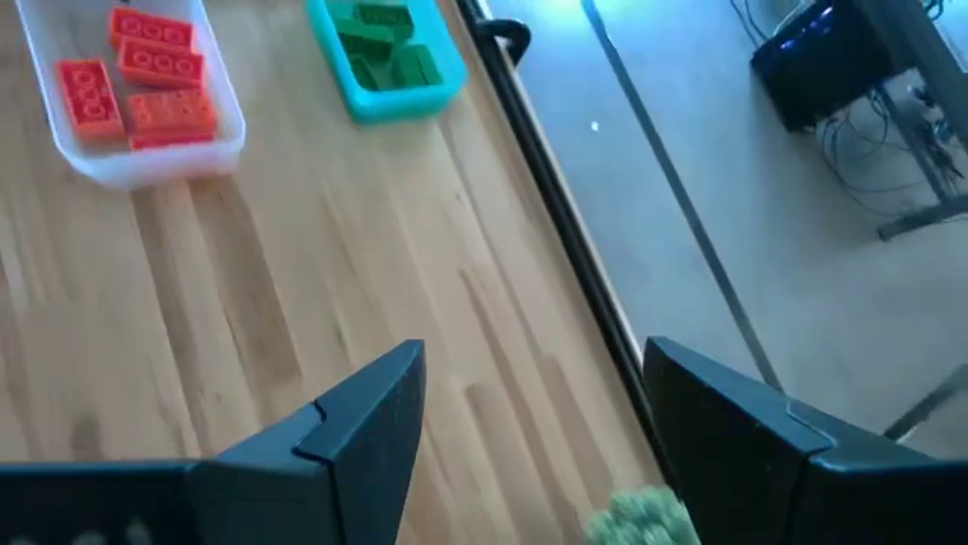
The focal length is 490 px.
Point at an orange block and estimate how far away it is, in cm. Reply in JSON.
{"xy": [167, 31], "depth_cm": 45.0}
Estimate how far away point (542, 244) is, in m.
0.578
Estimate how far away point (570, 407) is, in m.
0.524
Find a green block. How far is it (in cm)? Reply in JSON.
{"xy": [368, 40], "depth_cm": 53.5}
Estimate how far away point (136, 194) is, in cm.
41.9
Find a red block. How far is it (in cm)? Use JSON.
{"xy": [82, 74], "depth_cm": 40.8}
